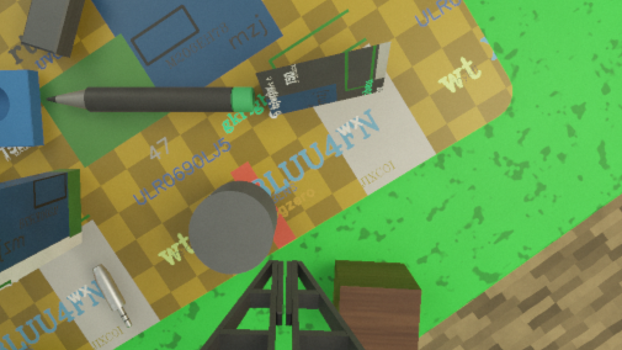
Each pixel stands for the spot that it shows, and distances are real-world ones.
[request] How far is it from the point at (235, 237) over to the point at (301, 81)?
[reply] ~8.8 centimetres
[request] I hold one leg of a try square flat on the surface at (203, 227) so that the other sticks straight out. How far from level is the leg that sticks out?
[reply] ~90°
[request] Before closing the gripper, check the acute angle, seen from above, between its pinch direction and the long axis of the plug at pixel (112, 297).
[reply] ~62°
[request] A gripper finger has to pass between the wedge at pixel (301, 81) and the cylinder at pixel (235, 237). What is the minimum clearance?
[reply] ~4.1 centimetres
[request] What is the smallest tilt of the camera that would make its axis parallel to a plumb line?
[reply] ~8°
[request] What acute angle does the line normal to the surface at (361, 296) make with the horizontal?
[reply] ~90°
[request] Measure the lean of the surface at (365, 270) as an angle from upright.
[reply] ~0°
